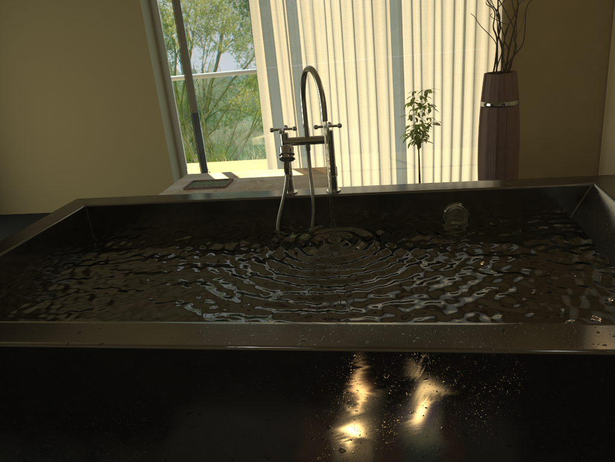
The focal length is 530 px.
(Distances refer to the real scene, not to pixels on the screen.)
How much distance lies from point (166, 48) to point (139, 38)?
236 mm

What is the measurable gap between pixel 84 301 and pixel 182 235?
0.51 meters

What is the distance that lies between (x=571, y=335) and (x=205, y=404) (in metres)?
0.73

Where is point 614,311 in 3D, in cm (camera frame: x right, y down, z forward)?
(71, 21, 124)

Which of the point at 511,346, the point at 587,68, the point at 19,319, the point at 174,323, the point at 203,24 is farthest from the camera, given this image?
the point at 203,24

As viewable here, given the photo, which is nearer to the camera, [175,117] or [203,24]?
[203,24]

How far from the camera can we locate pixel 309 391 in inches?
41.5

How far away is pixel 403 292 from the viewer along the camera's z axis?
1427 millimetres

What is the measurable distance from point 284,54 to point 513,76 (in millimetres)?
1649

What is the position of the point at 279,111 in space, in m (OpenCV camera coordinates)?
(-0.21, -0.85, 4.07)

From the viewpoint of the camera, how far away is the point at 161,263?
1.77m

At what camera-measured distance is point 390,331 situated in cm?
105

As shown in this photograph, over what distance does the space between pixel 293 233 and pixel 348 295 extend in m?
0.52

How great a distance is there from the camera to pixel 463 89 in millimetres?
3780

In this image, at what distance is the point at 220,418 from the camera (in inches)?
44.0

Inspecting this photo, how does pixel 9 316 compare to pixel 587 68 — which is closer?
pixel 9 316

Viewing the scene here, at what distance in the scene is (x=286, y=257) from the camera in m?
1.72

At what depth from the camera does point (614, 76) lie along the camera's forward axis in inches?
138

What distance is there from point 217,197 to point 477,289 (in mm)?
1051

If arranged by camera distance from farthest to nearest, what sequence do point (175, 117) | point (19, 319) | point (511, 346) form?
point (175, 117)
point (19, 319)
point (511, 346)

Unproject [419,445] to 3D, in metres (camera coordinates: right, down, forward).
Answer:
(0.22, 0.44, 1.06)

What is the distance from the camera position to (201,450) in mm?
1157
